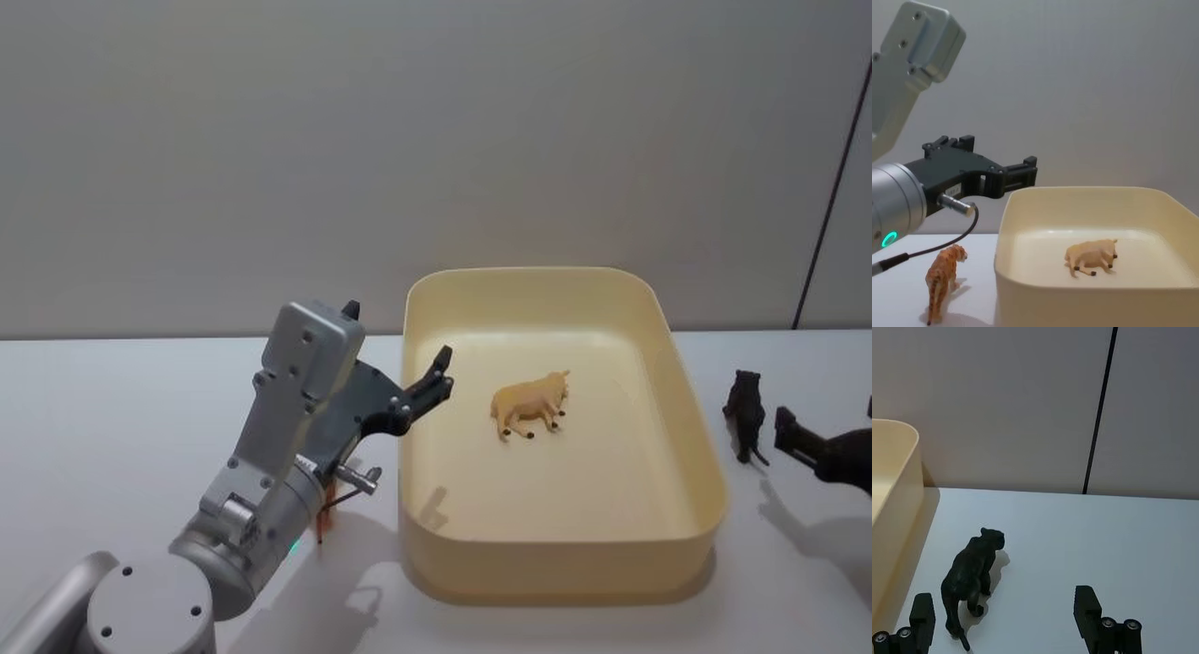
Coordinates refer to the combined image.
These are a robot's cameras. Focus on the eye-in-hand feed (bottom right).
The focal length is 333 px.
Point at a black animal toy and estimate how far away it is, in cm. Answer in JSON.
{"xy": [969, 575], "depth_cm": 24.6}
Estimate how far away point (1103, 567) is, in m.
0.316
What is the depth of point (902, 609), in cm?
28.0
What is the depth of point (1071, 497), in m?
0.387
